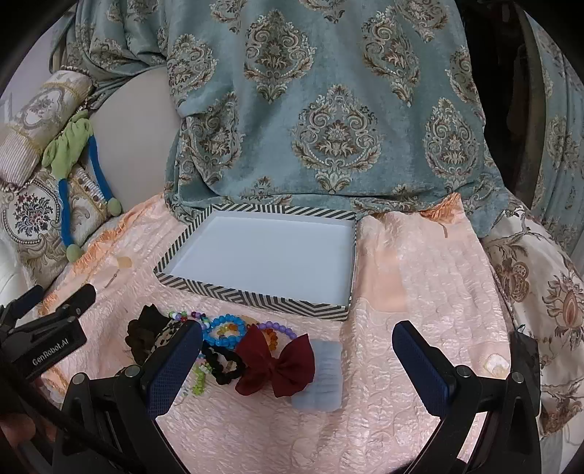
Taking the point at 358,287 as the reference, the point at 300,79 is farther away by 0.104 metres.
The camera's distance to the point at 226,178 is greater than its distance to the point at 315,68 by 0.151 metres.
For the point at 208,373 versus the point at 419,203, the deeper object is the point at 419,203.
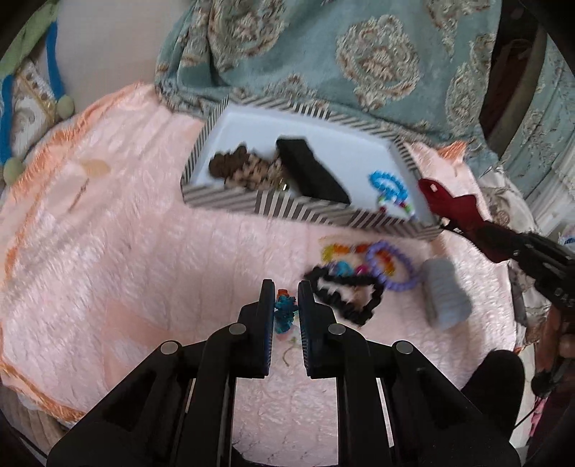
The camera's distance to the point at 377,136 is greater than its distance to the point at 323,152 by 0.050 metres.
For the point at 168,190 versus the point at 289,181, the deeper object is the point at 289,181.
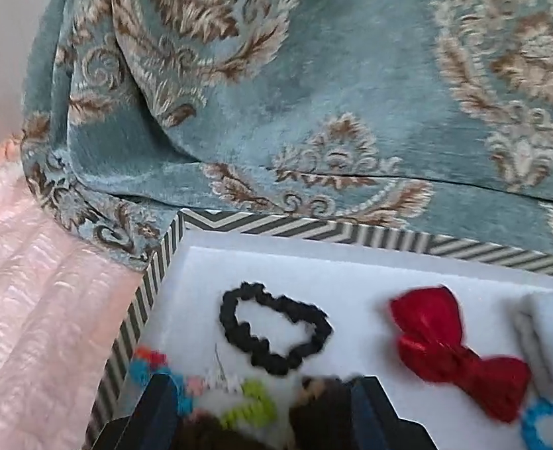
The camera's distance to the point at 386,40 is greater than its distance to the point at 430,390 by 0.090 metres.
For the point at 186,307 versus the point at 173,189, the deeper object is the point at 173,189.
